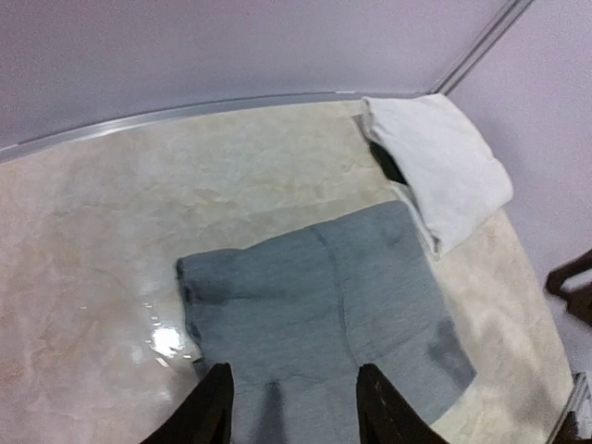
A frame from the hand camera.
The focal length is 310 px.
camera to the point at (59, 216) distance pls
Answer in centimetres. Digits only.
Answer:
25.5
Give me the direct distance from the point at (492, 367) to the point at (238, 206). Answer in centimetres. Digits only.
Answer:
41.7
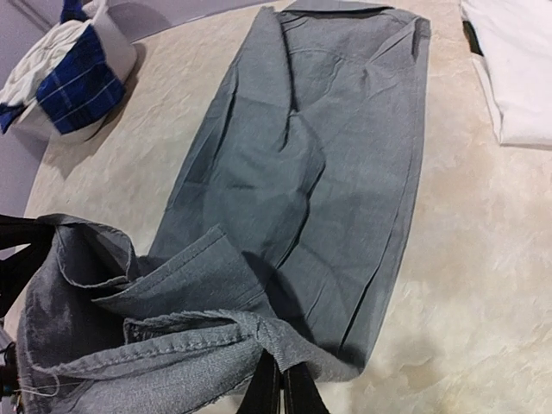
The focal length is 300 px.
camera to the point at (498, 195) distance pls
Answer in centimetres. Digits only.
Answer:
22.7
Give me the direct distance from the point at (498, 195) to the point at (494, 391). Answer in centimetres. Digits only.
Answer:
18.3
